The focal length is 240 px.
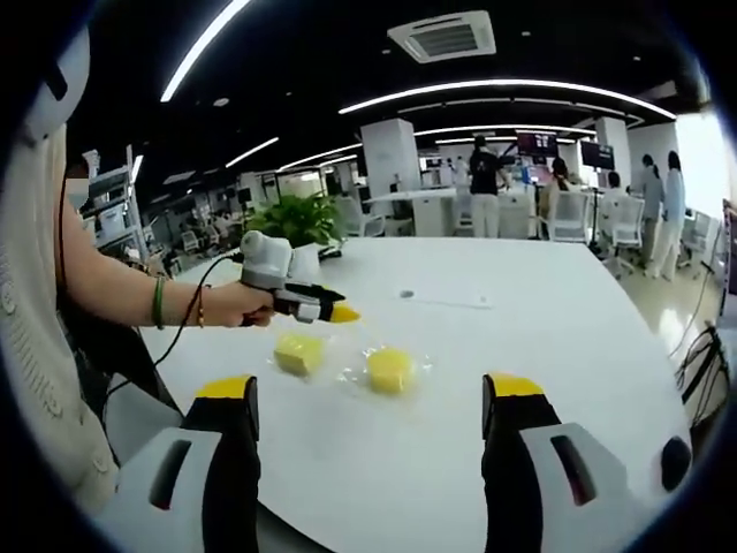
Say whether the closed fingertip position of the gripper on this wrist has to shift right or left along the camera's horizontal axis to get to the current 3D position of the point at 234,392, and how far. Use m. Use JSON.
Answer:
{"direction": "left", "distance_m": 0.069}

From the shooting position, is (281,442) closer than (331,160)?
Yes

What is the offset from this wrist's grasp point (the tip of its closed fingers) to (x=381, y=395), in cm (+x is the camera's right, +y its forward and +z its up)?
(0.7, 23.5, -14.7)

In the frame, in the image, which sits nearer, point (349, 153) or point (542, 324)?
point (542, 324)

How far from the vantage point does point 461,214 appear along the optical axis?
3095 mm

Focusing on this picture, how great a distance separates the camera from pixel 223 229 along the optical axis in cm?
526.7

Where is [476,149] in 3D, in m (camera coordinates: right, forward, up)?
(1.249, 2.417, 1.454)

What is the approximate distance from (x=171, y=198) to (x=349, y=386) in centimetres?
659.8

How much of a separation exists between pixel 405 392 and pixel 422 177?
5.969 meters

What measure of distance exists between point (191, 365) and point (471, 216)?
309.5 centimetres

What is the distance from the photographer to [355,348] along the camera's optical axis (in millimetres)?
492

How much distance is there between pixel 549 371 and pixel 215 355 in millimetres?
740

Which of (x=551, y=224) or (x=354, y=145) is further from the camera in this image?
(x=354, y=145)

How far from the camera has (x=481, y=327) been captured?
1.574 ft

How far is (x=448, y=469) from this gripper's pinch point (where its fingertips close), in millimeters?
230

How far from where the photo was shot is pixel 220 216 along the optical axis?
5180 millimetres

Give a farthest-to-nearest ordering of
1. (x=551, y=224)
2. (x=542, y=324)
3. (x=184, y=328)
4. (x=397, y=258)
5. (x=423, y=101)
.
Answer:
(x=423, y=101) → (x=551, y=224) → (x=397, y=258) → (x=184, y=328) → (x=542, y=324)

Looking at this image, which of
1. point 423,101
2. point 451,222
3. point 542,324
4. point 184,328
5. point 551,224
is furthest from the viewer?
point 423,101

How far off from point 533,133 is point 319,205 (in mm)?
3146

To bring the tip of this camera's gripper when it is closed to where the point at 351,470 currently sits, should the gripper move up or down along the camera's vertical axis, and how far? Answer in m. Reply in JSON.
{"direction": "down", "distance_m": 0.204}

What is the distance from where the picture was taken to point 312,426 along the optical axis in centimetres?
31.6

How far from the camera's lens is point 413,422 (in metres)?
0.304

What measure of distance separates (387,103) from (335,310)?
17.498 ft

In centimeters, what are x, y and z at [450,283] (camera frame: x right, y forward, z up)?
(23.9, 69.6, -3.5)

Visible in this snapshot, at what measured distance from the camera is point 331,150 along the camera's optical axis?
17.628ft

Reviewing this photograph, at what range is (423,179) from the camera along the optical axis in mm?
5599

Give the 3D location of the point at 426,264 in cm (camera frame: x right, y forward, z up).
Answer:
(20.4, 86.6, 2.9)
